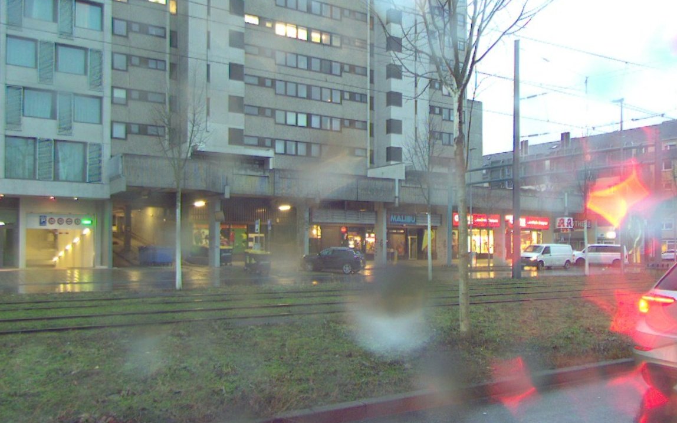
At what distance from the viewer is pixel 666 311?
219 inches

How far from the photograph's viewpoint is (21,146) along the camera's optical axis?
3285cm

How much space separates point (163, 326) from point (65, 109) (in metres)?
30.5

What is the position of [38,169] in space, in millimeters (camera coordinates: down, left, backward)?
(-2373, 17708, -33072)

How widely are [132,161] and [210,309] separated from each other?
83.7 feet

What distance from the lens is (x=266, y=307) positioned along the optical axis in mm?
10982

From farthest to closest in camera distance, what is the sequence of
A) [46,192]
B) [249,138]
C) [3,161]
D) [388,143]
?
[388,143]
[249,138]
[46,192]
[3,161]

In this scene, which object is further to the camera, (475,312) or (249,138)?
(249,138)

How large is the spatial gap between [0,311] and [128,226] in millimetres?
39049

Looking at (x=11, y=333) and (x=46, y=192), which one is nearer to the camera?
(x=11, y=333)

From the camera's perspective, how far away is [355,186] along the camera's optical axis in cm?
4478

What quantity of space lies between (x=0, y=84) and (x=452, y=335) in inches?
1309

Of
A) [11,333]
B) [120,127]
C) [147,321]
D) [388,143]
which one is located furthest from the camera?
[388,143]

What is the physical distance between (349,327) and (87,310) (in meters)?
4.67

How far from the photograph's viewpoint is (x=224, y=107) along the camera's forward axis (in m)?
50.2

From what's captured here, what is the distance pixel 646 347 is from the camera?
5599mm

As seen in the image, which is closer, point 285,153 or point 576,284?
point 576,284

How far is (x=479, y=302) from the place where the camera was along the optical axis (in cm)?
1230

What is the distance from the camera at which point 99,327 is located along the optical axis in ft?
26.0

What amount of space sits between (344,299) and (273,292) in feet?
8.07

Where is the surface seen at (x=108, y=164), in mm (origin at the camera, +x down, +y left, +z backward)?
(-2753, 14045, -34655)

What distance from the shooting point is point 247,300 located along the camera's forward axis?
39.6 feet

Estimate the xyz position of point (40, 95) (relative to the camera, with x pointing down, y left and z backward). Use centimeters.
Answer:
(-691, 1845, -3490)
